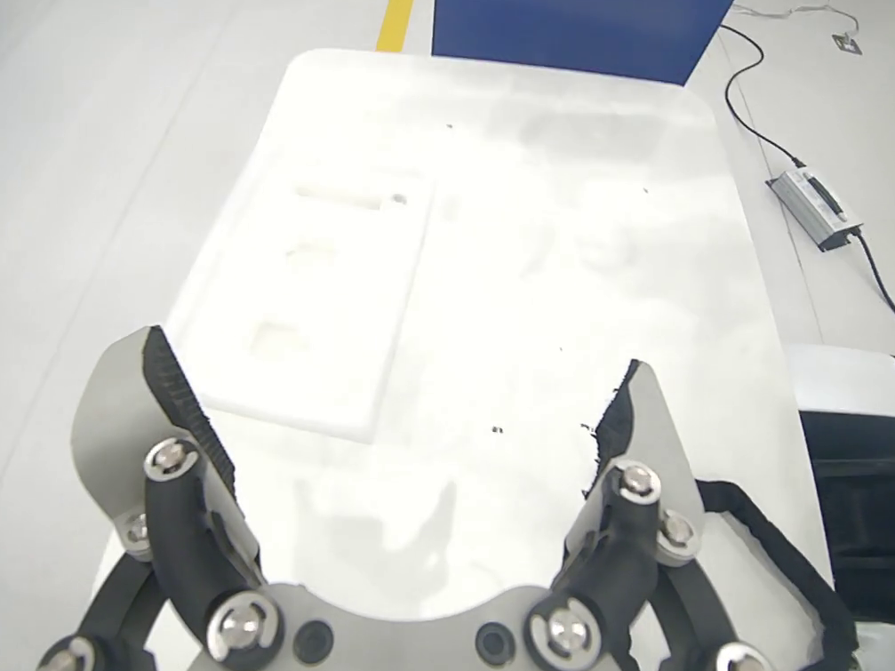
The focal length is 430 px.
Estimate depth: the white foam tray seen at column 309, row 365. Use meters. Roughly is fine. 0.36 m
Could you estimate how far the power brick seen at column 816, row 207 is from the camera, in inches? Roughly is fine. 48 in
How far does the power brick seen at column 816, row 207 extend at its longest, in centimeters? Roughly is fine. 29 cm
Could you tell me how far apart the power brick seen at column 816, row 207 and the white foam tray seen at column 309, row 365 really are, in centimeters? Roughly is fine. 163 cm
